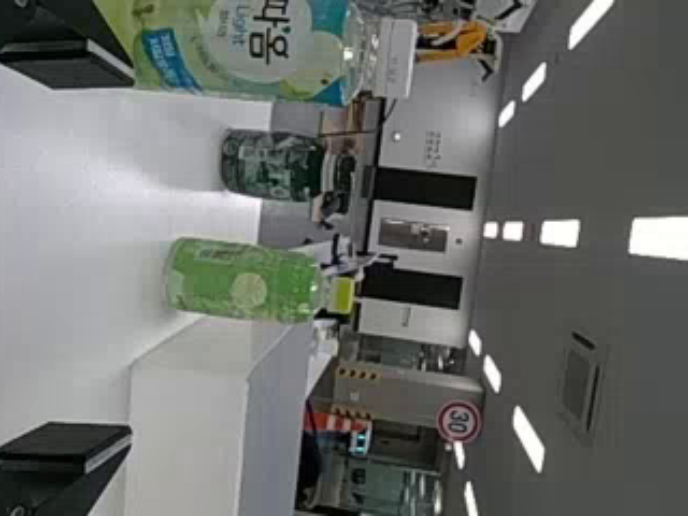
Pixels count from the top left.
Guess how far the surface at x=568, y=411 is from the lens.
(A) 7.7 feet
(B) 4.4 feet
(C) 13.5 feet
C
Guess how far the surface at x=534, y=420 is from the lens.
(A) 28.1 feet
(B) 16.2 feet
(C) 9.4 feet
B
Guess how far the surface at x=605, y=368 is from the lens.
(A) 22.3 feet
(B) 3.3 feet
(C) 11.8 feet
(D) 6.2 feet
C
